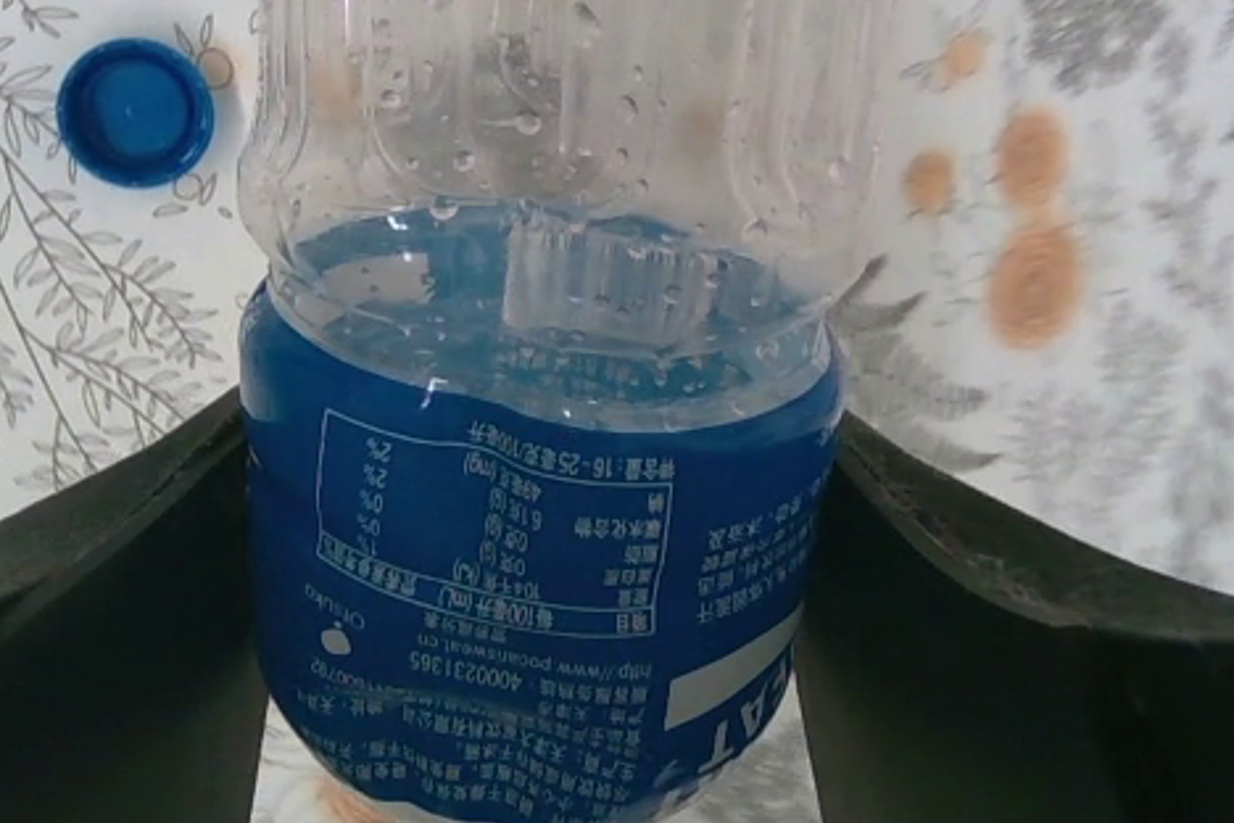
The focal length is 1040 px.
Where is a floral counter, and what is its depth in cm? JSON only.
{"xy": [1177, 27], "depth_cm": 33.1}
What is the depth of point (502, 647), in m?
0.09
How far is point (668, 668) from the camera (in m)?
0.10
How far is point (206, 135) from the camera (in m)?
0.22
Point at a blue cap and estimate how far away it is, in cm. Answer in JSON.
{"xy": [135, 114], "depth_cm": 21.9}
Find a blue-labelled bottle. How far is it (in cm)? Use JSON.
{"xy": [539, 542], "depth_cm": 9.2}
